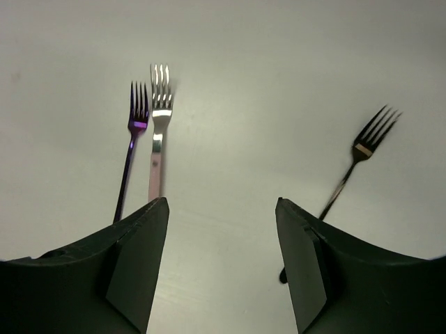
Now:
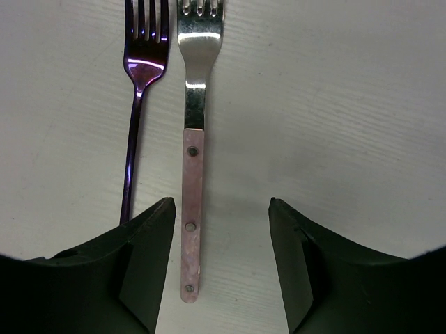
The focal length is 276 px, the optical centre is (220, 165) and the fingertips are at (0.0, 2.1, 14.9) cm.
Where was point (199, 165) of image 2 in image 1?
[157, 173]
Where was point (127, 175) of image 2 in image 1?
[122, 188]
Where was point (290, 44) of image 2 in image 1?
[202, 117]
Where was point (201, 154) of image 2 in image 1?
[158, 166]
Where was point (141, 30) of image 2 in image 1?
[136, 110]
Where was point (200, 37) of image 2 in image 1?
[161, 114]
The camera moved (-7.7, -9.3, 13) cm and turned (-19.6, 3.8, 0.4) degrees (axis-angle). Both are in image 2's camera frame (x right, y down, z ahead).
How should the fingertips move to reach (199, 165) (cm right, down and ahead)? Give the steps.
Same point in image 1: (157, 173)
Lens distortion: small
With the camera's turn undone = (157, 173) rotated by (19.6, -3.8, -0.4) degrees = (133, 75)
Parallax in y = 75 - 165 = -90 px
Pixels from centre = 75 - 165 = -90 px
Depth = (focal length * move down - pixels from centre * move ahead) / parallax = (276 * (-9.3) - (-90) * 13) / (-90) = (-2566.8 - (-1170)) / (-90) = -1396.8 / (-90) = 15.5 cm
Right of the camera = (x - centre x) * depth / focal length = (199 - 220) * 15.5 / 276 = -1.2 cm
Down from the camera = (y - centre y) * depth / focal length = (165 - 165) * 15.5 / 276 = 0.0 cm
Offset = (right, down, depth) - fingertips = (-1.2, 0.0, 15.5) - (0.0, 2.1, 14.9) = (-1.2, -2.1, 0.6) cm
Would the fingertips close on that exact spot? no
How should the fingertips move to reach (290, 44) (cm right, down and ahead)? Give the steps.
Same point in image 1: (202, 117)
Lens distortion: small
With the camera's turn undone = (202, 117) rotated by (19.6, -3.8, -0.4) degrees = (179, 8)
Parallax in x = 179 - 290 = -111 px
Pixels from centre = 179 - 220 = -41 px
Depth = (focal length * move right - pixels from centre * move ahead) / parallax = (276 * (-7.7) - (-41) * 13) / (-111) = (-2125.2 - (-533)) / (-111) = -1592.2 / (-111) = 14.3 cm
Right of the camera = (x - centre x) * depth / focal length = (290 - 220) * 14.3 / 276 = 3.6 cm
Down from the camera = (y - centre y) * depth / focal length = (44 - 165) * 14.3 / 276 = -6.3 cm
Offset = (right, down, depth) - fingertips = (3.6, -6.3, 14.3) - (0.0, 2.1, 14.9) = (3.6, -8.4, -0.6) cm
Would the fingertips close on that exact spot? no
